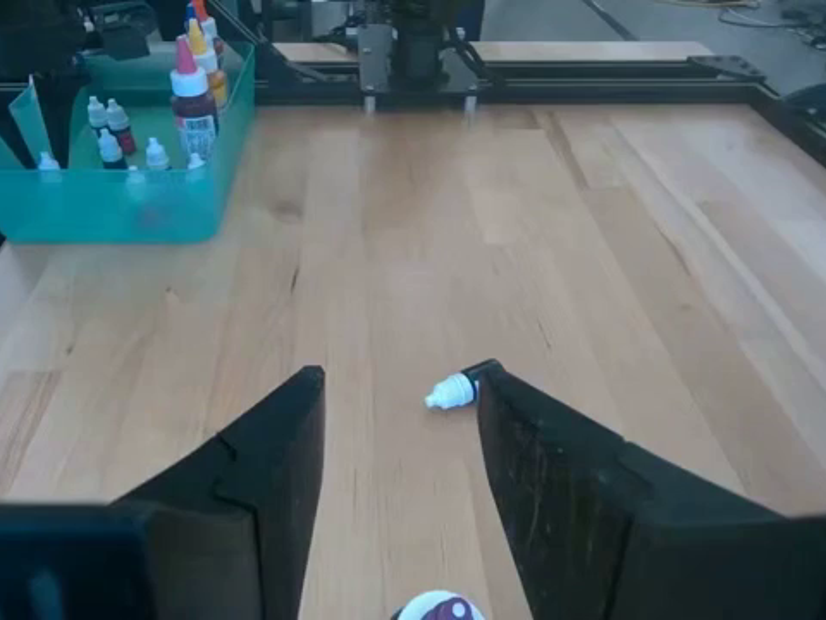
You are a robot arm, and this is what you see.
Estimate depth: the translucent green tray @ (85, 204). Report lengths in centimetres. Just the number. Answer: 40.3
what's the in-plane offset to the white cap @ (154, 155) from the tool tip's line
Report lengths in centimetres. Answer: left by 16.8, up by 1.2
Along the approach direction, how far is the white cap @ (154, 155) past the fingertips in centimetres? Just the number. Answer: 36.9
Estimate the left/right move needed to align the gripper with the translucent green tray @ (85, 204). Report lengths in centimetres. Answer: left by 20.2
